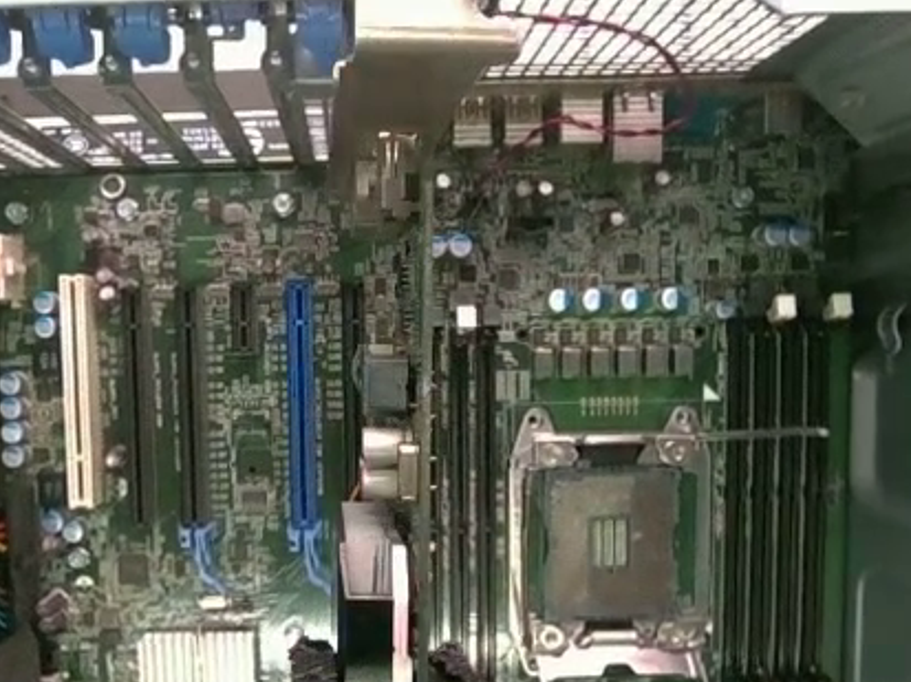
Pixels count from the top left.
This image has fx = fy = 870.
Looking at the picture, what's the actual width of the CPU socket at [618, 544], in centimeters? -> 7.7
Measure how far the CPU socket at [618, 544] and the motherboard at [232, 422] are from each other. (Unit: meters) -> 0.154
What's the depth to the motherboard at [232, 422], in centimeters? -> 32.9
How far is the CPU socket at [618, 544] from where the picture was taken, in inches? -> 13.0
